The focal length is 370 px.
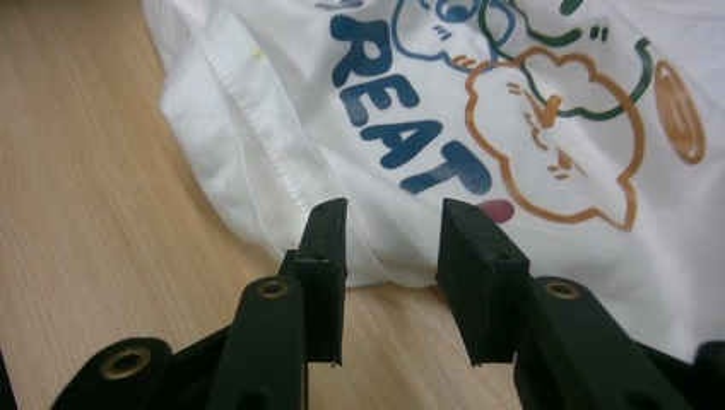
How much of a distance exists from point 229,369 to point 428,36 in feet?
0.627

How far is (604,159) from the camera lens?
0.181m

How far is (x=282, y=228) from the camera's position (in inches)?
5.15

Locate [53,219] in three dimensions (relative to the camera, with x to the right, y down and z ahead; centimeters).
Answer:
(-13.3, 0.7, 16.0)

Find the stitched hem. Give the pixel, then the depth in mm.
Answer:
[257,110], 138 mm

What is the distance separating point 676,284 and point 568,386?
0.443 feet

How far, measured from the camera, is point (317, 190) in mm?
138

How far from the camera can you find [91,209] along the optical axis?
6.38 inches

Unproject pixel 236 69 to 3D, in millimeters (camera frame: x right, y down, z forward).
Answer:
(-48, -52, 143)

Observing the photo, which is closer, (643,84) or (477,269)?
(477,269)

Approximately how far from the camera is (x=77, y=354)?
5.44 inches

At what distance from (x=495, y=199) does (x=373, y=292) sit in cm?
6.7

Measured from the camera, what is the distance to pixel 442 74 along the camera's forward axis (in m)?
0.187

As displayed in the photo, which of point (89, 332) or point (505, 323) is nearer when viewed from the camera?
point (505, 323)

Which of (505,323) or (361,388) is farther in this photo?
(361,388)

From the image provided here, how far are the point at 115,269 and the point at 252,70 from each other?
0.322ft

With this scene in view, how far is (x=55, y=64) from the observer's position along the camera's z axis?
7.68 inches

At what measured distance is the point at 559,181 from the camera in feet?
0.551
